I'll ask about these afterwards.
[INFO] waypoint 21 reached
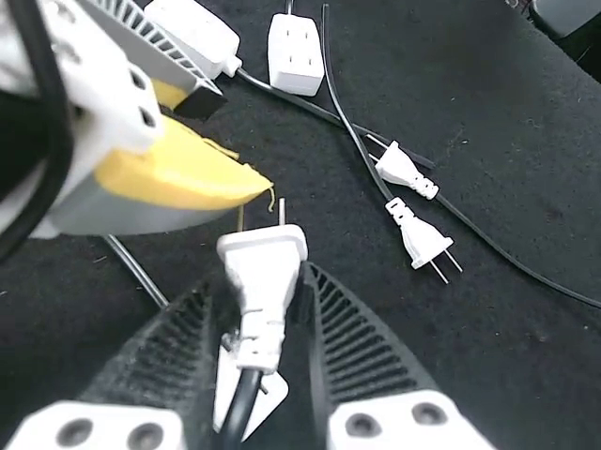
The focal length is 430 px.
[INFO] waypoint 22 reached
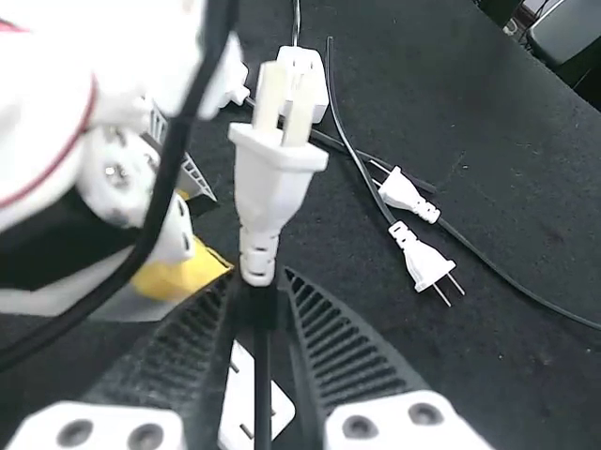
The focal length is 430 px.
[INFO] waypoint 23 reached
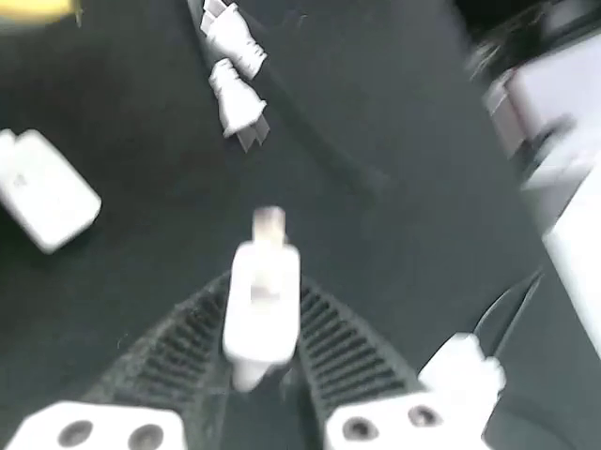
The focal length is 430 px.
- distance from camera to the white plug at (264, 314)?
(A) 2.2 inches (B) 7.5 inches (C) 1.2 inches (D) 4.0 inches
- (D)
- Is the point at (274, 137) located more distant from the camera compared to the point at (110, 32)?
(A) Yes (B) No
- (A)
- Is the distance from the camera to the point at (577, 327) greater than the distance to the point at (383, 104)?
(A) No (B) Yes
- (B)
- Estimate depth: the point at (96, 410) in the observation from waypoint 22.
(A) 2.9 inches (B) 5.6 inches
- (A)
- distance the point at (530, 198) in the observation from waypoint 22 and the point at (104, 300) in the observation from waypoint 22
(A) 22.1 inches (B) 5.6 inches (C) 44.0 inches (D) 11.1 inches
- (D)
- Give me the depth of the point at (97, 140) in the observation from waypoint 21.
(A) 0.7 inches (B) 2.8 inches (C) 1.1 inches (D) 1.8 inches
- (B)
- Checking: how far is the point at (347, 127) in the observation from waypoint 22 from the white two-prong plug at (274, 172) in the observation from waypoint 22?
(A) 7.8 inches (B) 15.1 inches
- (A)
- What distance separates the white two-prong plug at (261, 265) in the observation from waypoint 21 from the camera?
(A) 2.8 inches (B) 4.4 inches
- (B)
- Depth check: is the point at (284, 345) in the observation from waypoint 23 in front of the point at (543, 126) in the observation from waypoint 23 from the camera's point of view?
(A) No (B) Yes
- (B)
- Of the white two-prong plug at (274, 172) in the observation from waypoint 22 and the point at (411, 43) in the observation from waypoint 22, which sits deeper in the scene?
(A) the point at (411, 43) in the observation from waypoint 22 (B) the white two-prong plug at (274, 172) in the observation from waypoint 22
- (A)
